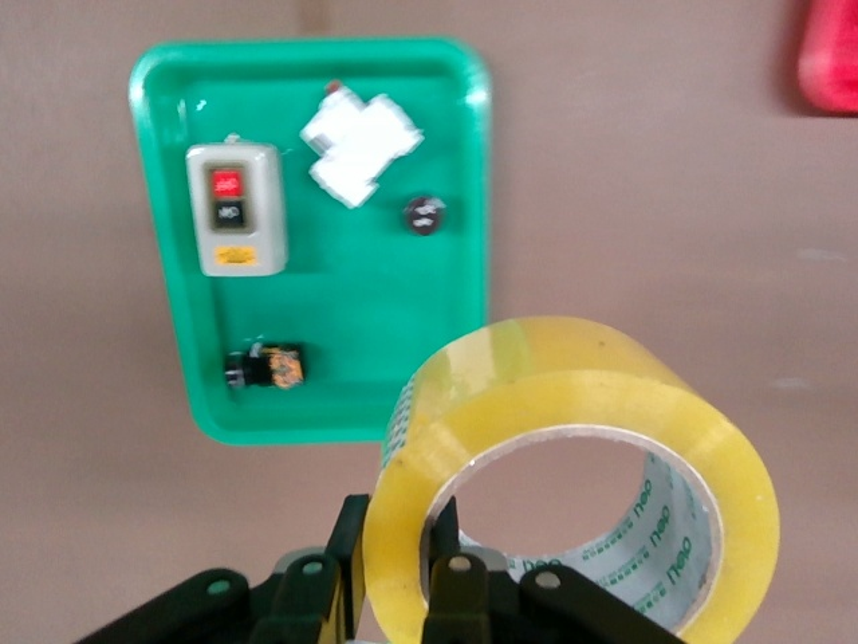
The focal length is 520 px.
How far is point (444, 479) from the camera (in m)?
0.128
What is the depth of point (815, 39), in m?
0.394
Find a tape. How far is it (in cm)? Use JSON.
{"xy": [689, 556], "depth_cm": 14.2}
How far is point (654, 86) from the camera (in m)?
0.413
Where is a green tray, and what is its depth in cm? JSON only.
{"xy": [373, 295], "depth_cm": 46.2}
